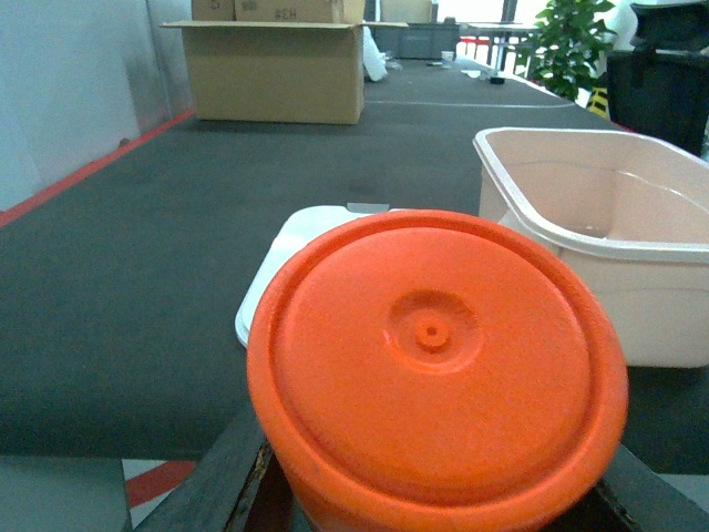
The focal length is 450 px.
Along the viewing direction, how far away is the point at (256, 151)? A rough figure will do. 102 centimetres
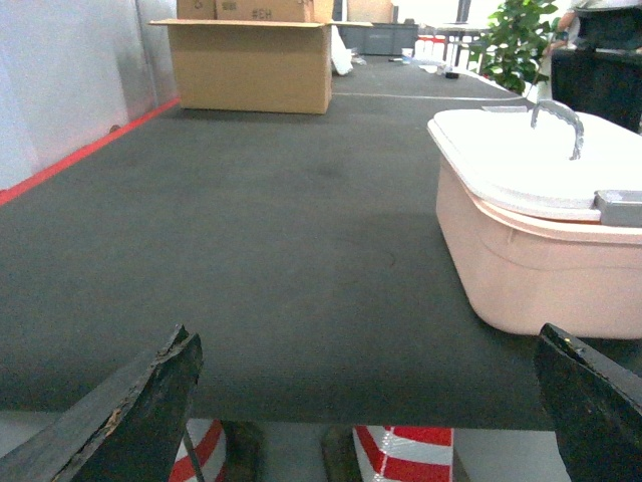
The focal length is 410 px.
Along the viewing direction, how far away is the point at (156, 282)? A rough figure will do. 49 centimetres
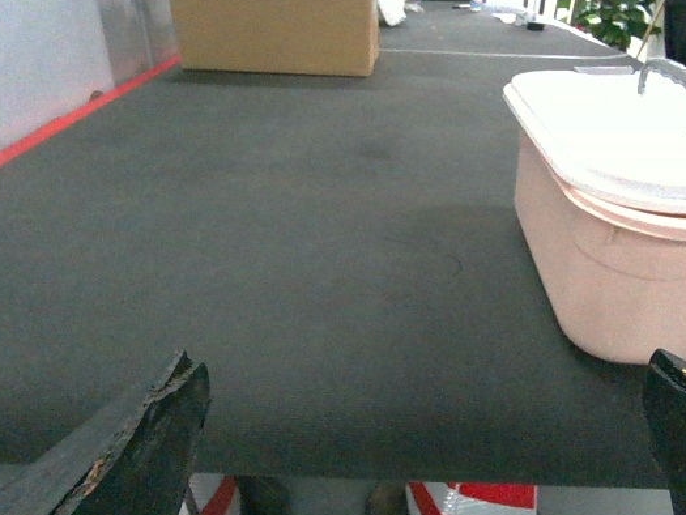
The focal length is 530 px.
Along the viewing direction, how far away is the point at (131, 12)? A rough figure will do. 123 centimetres
